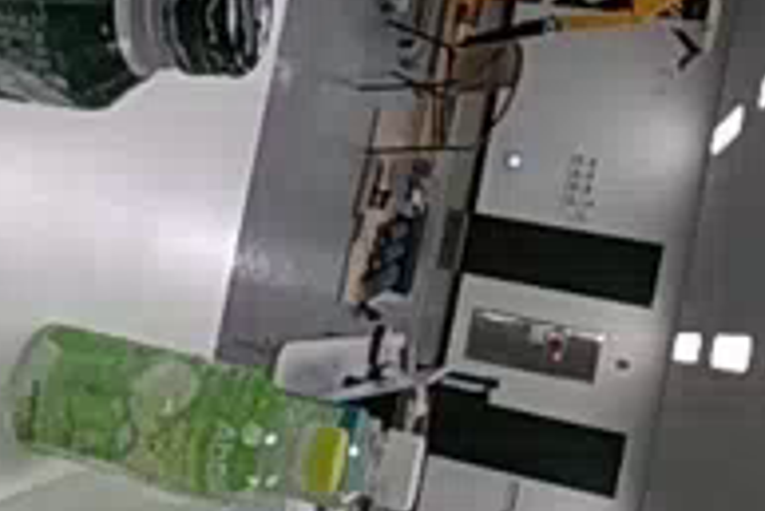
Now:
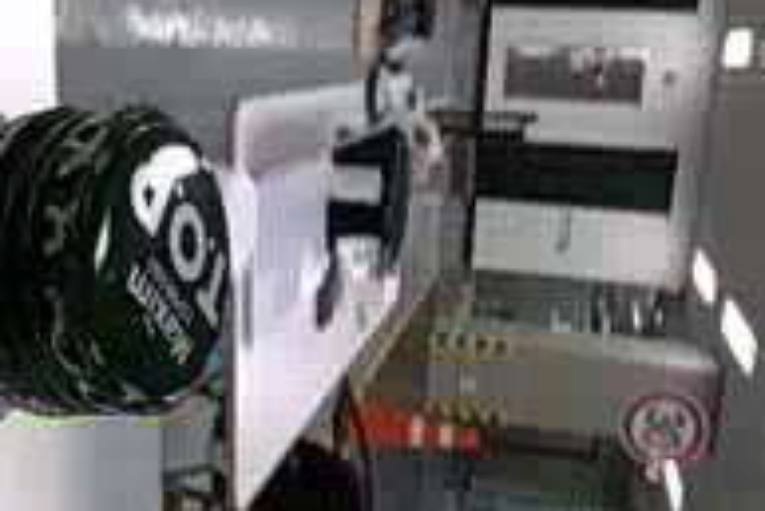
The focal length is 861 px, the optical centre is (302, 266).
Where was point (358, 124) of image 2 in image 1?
[361, 374]
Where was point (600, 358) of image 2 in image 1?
out of view
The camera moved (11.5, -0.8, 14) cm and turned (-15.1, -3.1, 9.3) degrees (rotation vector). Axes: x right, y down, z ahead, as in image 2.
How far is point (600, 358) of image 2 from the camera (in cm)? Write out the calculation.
In image 1: out of view, so can't triangulate
Estimated depth: about 785.9 cm
